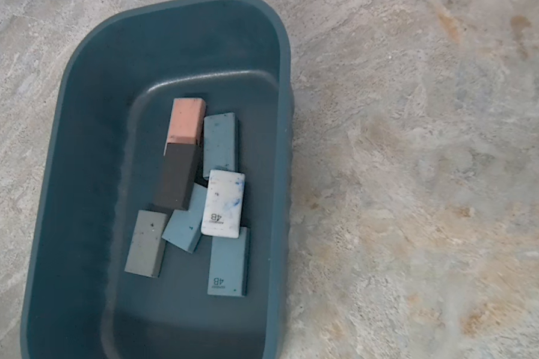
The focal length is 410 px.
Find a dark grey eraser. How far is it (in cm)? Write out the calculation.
Pixel: (181, 160)
Edge pixels: (170, 208), (184, 144)
Size in pixels = sqrt((184 - 170)^2 + (208 - 144)^2) = 66 px
Real size ≈ 4.4 cm
Distance = focal length * real size / size in pixels = 410 * 4.4 / 66 = 27.3 cm
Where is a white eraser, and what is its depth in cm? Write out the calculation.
Pixel: (225, 183)
Edge pixels: (219, 236), (227, 171)
Size in pixels = sqrt((227 - 219)^2 + (236 - 171)^2) = 65 px
Real size ≈ 4.5 cm
Distance = focal length * real size / size in pixels = 410 * 4.5 / 65 = 28.4 cm
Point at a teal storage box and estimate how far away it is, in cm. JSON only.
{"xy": [145, 355], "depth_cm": 28.9}
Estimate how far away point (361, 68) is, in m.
0.291
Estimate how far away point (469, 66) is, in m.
0.269
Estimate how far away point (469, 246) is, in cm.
24.6
